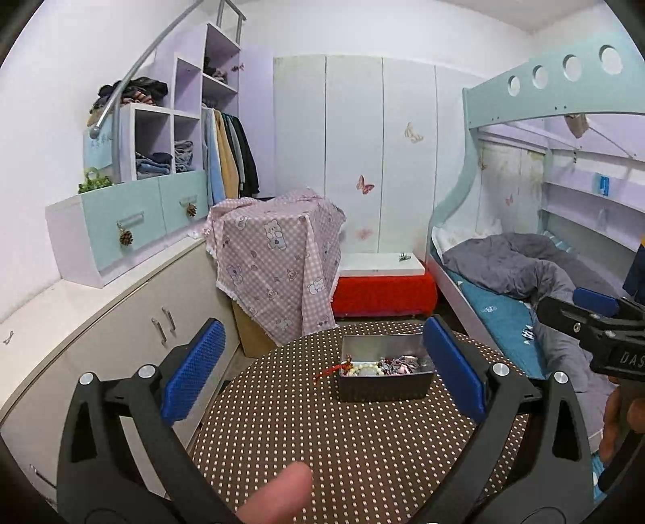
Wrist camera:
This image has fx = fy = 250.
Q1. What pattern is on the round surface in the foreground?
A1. It has rows of small light dots on a brown background.

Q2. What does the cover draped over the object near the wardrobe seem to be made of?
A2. It seems to be made of fabric.

Q3. Which is nearer to the camera, would you say: point (238, 411) or the red bench @ (383, 292)?
A3. point (238, 411)

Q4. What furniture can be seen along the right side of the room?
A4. A bunk bed and wall shelves

